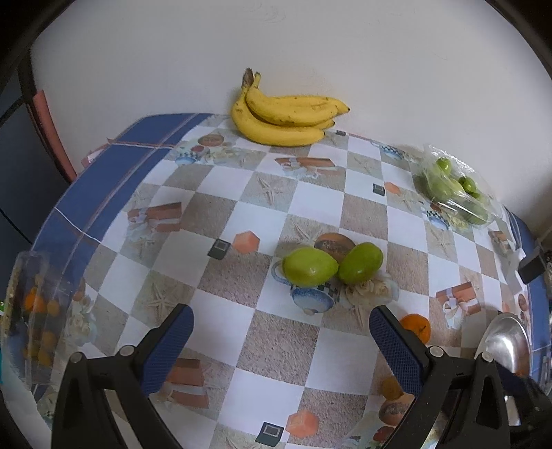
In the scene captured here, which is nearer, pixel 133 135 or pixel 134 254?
pixel 134 254

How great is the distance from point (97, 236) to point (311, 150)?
37.3 cm

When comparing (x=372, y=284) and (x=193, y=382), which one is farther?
(x=372, y=284)

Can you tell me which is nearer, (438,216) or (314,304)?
(314,304)

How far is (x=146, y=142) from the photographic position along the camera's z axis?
1.162 feet

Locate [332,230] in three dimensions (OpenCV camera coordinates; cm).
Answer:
(6.3, -1.5, 24.8)

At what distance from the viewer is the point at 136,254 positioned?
0.220m

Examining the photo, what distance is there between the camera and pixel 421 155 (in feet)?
1.171

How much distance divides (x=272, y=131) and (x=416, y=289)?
31.4cm

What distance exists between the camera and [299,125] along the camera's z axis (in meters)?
0.310

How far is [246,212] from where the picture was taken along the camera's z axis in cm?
25.6

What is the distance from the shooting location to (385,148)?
0.360 metres

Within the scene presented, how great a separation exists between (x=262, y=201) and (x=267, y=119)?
0.522 feet

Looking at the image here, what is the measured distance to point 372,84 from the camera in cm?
28.5

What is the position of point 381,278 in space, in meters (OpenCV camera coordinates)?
(0.115, 0.040, 0.217)

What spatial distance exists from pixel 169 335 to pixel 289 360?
129mm

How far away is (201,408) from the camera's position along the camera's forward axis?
0.463 ft

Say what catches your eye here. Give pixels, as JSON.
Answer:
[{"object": "orange", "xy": [416, 326]}]
